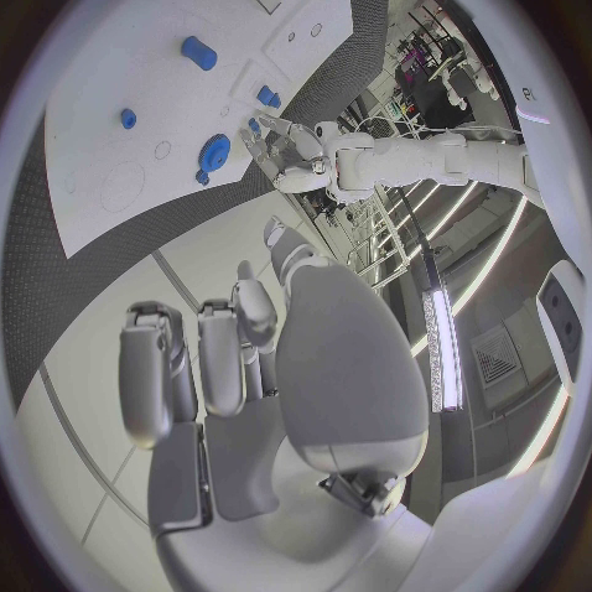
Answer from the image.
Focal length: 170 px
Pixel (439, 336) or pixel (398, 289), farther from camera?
pixel (398, 289)
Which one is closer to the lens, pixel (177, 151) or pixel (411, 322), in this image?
pixel (177, 151)
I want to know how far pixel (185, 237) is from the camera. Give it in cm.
96.3cm
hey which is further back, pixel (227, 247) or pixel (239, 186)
pixel (227, 247)
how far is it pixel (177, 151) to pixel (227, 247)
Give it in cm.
104.7cm
